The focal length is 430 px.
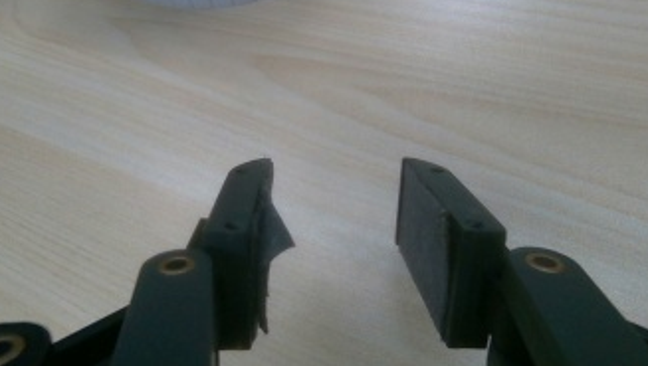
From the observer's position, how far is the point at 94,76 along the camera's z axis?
0.604 feet

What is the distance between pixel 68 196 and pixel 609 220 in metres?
0.181

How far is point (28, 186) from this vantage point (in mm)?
162

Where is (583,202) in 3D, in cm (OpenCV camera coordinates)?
(7.6, 0.6, 13.2)

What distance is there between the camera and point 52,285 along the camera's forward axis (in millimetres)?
141

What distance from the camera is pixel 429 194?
0.086 meters

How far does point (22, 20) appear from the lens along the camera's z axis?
210mm

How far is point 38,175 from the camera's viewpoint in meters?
0.164

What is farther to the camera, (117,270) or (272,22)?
(272,22)

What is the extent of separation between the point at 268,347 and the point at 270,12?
0.450ft

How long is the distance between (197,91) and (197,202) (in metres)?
0.050

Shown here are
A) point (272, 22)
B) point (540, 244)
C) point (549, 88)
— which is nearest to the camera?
point (540, 244)

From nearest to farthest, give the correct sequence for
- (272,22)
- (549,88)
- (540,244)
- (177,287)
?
(177,287)
(540,244)
(549,88)
(272,22)

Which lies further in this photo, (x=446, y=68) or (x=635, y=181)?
(x=446, y=68)

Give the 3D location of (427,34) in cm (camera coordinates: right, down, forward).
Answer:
(4.0, -5.8, 16.8)

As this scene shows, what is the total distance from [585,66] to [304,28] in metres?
0.105

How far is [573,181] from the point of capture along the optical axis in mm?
135

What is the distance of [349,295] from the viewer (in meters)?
0.128

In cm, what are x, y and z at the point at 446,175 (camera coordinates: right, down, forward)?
(2.6, -0.2, 9.2)

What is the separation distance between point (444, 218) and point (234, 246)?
0.037 metres

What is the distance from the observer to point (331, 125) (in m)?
0.155

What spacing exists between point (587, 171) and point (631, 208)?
0.050 feet

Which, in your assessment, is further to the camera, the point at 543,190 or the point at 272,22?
the point at 272,22
